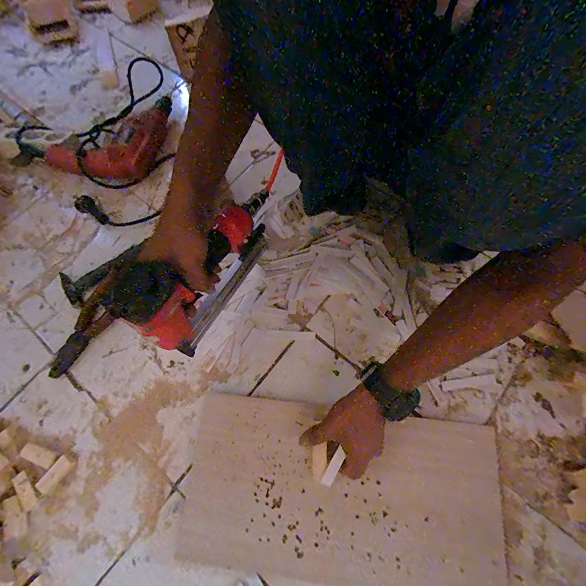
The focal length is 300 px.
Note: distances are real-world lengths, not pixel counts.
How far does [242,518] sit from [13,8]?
1.298 meters

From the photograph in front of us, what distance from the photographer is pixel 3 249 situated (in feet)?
1.954

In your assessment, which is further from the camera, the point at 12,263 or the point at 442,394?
the point at 12,263

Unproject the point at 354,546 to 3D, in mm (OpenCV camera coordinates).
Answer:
(80, 328, 395)

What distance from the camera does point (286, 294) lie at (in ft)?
1.710

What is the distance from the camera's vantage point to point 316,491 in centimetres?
41.5

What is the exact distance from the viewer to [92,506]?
1.442 ft

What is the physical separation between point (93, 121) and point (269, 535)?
84.7 centimetres

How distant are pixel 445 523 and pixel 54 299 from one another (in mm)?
709

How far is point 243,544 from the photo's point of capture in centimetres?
40.3

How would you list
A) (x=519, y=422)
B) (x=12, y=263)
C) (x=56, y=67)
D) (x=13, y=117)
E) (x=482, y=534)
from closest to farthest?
1. (x=482, y=534)
2. (x=519, y=422)
3. (x=12, y=263)
4. (x=13, y=117)
5. (x=56, y=67)

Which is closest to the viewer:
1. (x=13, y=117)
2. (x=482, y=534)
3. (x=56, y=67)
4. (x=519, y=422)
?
(x=482, y=534)

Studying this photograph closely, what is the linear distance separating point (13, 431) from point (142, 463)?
0.677ft

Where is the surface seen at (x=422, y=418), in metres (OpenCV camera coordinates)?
(0.191, 0.185, 0.450)

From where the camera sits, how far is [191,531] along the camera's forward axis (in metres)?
0.411

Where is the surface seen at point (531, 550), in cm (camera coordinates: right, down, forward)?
(31.5, 33.9, 40.2)

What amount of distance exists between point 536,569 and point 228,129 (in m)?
0.673

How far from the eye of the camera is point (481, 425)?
455 mm

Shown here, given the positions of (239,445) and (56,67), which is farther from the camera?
(56,67)

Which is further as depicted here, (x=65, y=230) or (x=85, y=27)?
(x=85, y=27)

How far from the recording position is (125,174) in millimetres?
605

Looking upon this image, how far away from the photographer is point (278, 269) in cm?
53.1

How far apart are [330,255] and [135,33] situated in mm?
784
